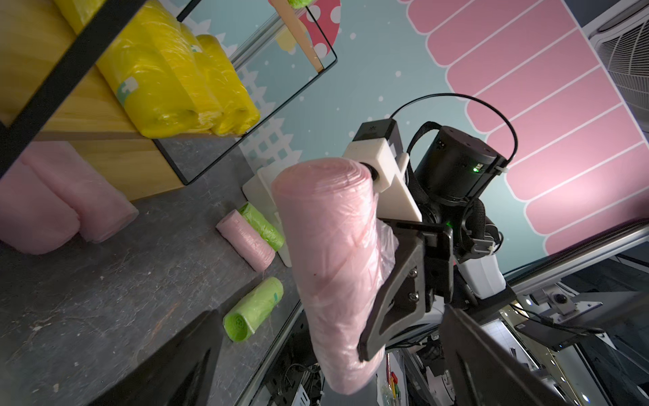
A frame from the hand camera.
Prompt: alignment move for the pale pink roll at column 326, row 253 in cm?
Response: 0.0 left; 1.5 up

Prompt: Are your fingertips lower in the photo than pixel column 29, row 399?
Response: no

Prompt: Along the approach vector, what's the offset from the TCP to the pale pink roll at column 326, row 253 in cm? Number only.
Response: 2.5

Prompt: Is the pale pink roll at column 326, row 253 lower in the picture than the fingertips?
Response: no

